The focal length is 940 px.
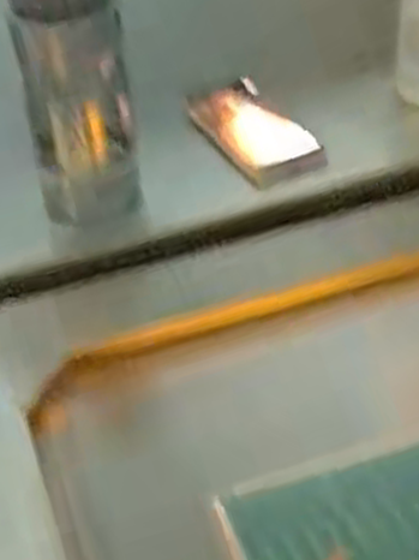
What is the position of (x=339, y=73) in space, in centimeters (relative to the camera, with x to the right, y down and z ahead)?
(21.2, -33.9, 155.3)

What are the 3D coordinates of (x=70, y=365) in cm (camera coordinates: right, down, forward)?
(-10.9, 6.7, 73.3)

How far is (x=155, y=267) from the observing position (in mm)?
803

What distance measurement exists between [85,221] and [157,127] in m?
0.12

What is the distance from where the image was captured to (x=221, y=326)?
0.78 metres

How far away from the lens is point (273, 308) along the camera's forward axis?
0.79 meters

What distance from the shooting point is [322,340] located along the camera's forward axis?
2.561 feet

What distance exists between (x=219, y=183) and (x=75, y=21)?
222mm

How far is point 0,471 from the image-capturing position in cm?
66.8

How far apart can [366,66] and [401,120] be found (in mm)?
609

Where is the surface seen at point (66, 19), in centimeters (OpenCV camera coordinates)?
(-10.9, -19.8, 70.9)

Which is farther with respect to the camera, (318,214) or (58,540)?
(318,214)

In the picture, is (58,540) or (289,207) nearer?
(58,540)

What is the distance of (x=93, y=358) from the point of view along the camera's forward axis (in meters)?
0.75

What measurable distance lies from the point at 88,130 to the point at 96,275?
5.42 inches

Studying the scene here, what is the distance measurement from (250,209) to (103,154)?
144 mm

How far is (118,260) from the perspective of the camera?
2.685 ft

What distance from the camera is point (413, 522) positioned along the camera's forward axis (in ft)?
2.11

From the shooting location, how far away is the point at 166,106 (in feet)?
3.02

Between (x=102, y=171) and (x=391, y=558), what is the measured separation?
0.42 metres
